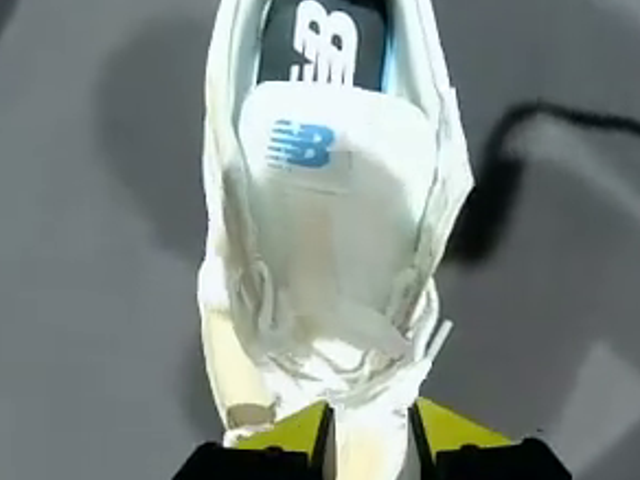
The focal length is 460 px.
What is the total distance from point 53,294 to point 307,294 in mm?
188

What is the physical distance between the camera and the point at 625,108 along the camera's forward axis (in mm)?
242

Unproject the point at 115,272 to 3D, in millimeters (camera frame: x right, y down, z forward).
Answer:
(-115, 18, 243)

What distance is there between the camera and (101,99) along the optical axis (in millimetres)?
236

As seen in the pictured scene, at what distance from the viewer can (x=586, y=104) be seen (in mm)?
241

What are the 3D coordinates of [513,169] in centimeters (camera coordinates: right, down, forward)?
(10.8, -4.0, 24.3)

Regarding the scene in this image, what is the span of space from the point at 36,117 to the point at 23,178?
0.037 meters

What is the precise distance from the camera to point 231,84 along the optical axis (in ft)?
0.509

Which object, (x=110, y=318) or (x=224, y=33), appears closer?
(x=224, y=33)

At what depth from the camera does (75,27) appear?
0.763 ft

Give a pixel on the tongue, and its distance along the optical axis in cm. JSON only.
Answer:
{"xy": [307, 134], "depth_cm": 14.8}

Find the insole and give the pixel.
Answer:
(323, 38)

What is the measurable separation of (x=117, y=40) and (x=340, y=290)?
0.205m

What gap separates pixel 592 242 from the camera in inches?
9.73

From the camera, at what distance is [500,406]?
0.828ft

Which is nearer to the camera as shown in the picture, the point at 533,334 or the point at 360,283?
the point at 360,283

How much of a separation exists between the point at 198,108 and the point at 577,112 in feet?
0.721

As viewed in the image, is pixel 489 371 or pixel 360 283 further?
pixel 489 371

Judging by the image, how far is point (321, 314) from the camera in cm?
13.8
